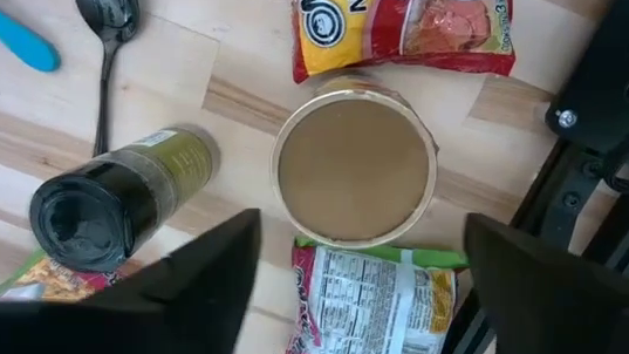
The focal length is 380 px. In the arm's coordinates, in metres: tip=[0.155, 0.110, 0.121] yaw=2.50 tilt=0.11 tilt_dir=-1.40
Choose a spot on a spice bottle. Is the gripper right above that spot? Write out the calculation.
Spice bottle: pixel (113, 201)
Spot straight below the gripper: (365, 192)
Gap right in the image: about -0.098 m
Gap up in the image: about -0.007 m
Image right, in the arm's axes = (cos(yaw), sin(yaw)) = (cos(2.50), sin(2.50)) = (-0.801, 0.598)
Image up, in the arm's axes = (-sin(yaw), cos(yaw)) = (-0.598, -0.801)
Move = gap right * image right + gap up * image up = -0.098 * (-0.801, 0.598) + (-0.007) * (-0.598, -0.801) = (0.083, -0.053) m
Target = tip + move = (0.155, 0.110) + (0.083, -0.053) = (0.238, 0.057) m
Length of the move = sqrt(0.083^2 + (-0.053)^2) = 0.098 m
Lined up (within 0.02 m)? 0.098 >= 0.02, so no
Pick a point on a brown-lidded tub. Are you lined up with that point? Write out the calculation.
Brown-lidded tub: pixel (355, 172)
Spot straight below the gripper: (365, 192)
Gap right in the image: about -0.003 m
Gap up in the image: about 0.008 m
Image right, in the arm's axes = (cos(yaw), sin(yaw)) = (cos(2.50), sin(2.50)) = (-0.801, 0.598)
Image up, in the arm's axes = (-sin(yaw), cos(yaw)) = (-0.598, -0.801)
Move = gap right * image right + gap up * image up = -0.003 * (-0.801, 0.598) + 0.008 * (-0.598, -0.801) = (-0.002, -0.008) m
Target = tip + move = (0.155, 0.110) + (-0.002, -0.008) = (0.153, 0.102) m
Length of the move = sqrt((-0.002)^2 + (-0.008)^2) = 0.008 m
Lined up (within 0.02 m)? 0.008 < 0.02, so yes
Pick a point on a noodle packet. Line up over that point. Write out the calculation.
Noodle packet: pixel (405, 8)
Spot straight below the gripper: (365, 192)
Gap right in the image: about 0.019 m
Gap up in the image: about 0.068 m
Image right, in the arm's axes = (cos(yaw), sin(yaw)) = (cos(2.50), sin(2.50)) = (-0.801, 0.598)
Image up, in the arm's axes = (-sin(yaw), cos(yaw)) = (-0.598, -0.801)
Move = gap right * image right + gap up * image up = 0.019 * (-0.801, 0.598) + 0.068 * (-0.598, -0.801) = (-0.056, -0.043) m
Target = tip + move = (0.155, 0.110) + (-0.056, -0.043) = (0.099, 0.067) m
Length of the move = sqrt((-0.056)^2 + (-0.043)^2) = 0.071 m
Lined up before moving (within 0.02 m)? 0.071 >= 0.02, so no
